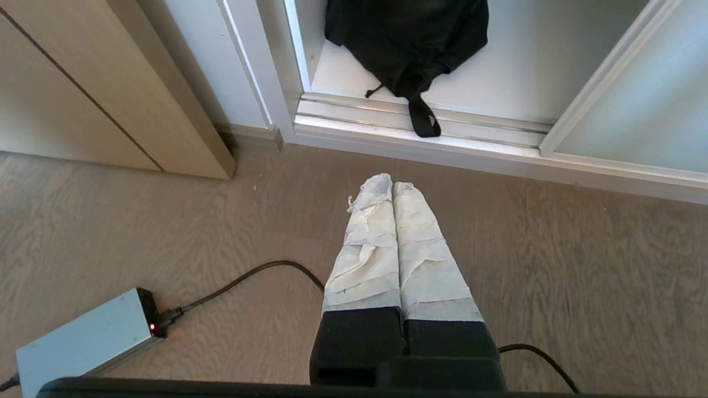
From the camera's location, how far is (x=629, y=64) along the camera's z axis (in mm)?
527

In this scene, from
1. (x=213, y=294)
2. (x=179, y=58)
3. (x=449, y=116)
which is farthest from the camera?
(x=449, y=116)

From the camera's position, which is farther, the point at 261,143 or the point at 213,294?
the point at 261,143

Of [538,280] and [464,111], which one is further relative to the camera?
[464,111]

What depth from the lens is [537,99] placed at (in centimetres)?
81.9

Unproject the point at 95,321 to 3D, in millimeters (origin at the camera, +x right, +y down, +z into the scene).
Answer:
(-483, 221, 655)

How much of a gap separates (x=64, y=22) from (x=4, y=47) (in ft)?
0.471

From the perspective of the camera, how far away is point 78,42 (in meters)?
0.465

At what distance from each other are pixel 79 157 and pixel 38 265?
24.6cm

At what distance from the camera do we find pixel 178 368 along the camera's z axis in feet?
2.187

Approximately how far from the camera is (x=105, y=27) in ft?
1.424

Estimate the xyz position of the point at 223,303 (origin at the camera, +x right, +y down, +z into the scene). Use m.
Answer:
(-0.265, 0.202, 0.714)

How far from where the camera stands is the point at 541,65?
2.819 feet

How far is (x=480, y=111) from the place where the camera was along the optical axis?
2.658 ft

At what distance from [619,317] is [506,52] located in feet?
2.093

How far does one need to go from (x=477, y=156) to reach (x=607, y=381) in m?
0.492

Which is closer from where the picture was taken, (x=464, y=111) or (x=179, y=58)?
(x=179, y=58)

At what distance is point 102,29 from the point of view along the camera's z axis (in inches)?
17.20

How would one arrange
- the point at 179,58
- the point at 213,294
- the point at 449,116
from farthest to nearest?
1. the point at 449,116
2. the point at 213,294
3. the point at 179,58

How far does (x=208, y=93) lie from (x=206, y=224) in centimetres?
27.9

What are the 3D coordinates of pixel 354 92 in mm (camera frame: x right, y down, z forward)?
(-3, -258, 839)

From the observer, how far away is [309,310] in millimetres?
705

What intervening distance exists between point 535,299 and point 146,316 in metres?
0.749
